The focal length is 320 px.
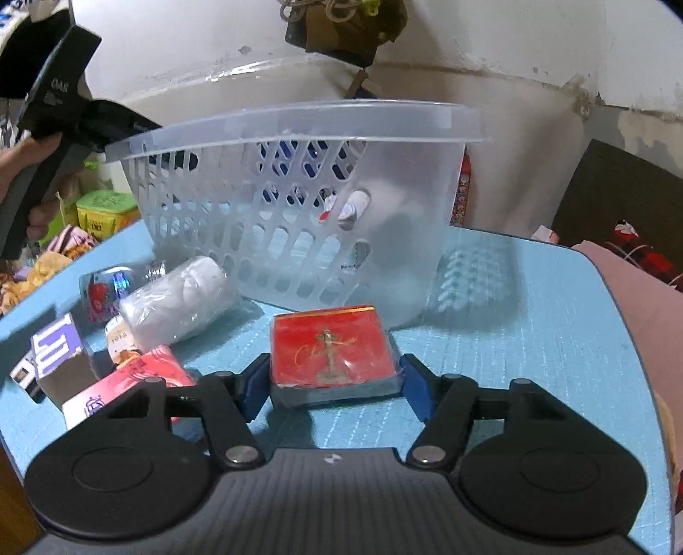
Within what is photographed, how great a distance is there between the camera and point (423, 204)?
0.14 m

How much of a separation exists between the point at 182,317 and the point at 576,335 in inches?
9.86

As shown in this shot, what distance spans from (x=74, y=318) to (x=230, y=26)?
91.9 centimetres

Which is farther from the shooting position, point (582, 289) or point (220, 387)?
point (582, 289)

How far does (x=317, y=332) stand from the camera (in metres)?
0.14

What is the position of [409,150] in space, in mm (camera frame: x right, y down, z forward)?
(29, -56, 120)

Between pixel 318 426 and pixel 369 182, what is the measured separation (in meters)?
0.11

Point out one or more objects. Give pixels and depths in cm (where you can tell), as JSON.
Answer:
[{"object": "purple-and-white carton", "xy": [51, 354]}, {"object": "counter", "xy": [533, 341], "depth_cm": 17.1}, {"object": "flat red packet", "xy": [330, 343], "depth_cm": 13.6}, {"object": "pink box", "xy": [127, 384]}, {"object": "shiny foil pouch", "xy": [102, 290], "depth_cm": 18.9}]

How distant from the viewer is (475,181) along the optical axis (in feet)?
3.04

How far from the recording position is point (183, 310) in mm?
166

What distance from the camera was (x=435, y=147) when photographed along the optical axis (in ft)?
0.40

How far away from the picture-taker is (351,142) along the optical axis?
122 millimetres

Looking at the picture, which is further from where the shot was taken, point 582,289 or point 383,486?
point 582,289

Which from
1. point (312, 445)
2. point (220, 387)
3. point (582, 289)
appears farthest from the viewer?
point (582, 289)

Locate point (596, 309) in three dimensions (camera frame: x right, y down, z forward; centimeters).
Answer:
(20.3, 1.7, 19.0)

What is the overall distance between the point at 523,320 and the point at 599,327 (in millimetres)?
68

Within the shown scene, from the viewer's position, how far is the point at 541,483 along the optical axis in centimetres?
4.0

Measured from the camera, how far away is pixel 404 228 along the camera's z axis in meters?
0.15
